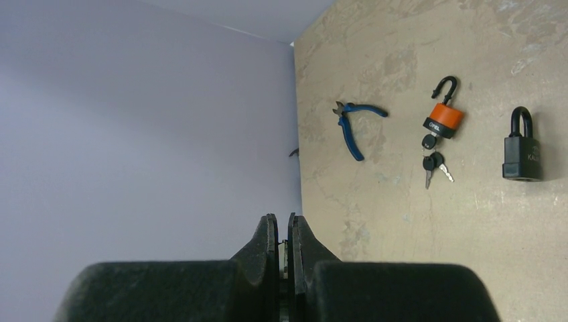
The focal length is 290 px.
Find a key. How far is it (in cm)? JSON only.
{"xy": [437, 155], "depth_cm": 45.8}
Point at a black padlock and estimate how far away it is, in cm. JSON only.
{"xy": [521, 166], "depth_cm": 31.9}
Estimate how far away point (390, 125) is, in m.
0.547
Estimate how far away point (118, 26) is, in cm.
66.9
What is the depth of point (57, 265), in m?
0.554
